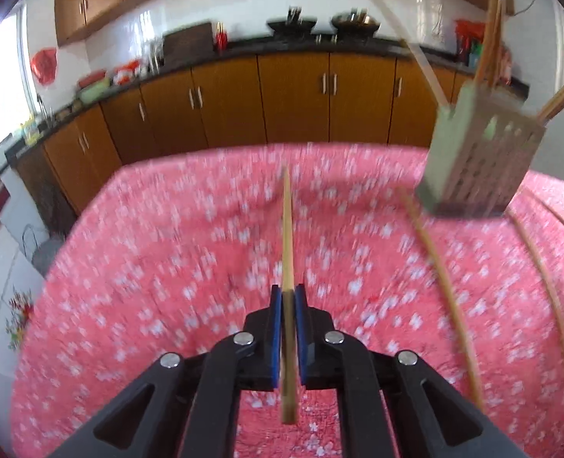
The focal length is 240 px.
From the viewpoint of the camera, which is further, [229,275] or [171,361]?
[229,275]

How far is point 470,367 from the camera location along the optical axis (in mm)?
103

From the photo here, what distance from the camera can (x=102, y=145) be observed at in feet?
4.015

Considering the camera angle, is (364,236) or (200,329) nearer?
(200,329)

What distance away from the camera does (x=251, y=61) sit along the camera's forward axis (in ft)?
3.328

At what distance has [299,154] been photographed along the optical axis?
1.009ft

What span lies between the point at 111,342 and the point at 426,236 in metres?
0.287

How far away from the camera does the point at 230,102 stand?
3.893ft

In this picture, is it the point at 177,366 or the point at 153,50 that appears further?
the point at 153,50

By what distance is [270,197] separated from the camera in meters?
0.245

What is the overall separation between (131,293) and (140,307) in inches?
0.74

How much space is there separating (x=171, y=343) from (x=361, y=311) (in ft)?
0.445

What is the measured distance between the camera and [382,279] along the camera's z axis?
16.7 centimetres

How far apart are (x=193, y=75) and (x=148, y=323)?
1355 millimetres

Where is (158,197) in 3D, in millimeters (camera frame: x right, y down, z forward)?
(-155, -40, 267)

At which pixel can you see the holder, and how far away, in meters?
(478, 164), 0.158 meters

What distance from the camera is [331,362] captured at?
7.0cm

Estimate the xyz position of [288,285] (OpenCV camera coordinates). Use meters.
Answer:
(0.003, 0.030, 0.125)
